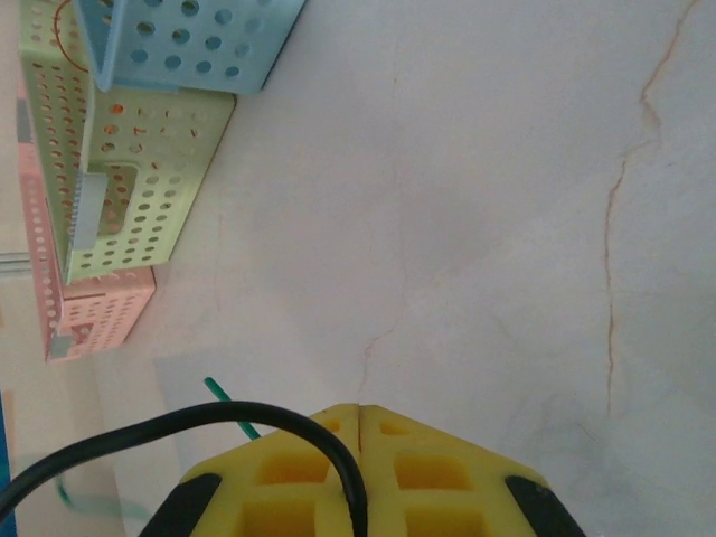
Compared with the spot at <310, 28>, the spot at <210, 111> is farther from the lens by 57 mm.
The spot at <250, 213> lies at roughly 275 mm from the camera.
The camera's distance to the spot at <436, 227> comes out to 164 mm.
Measured from the camera, the spot at <356, 22> is 187 mm away.
For the spot at <274, 73> versus the spot at <572, 507>, the deeper object is the spot at <274, 73>.
A straight line from the spot at <274, 73> to the spot at <210, 111> would be 55 mm long.
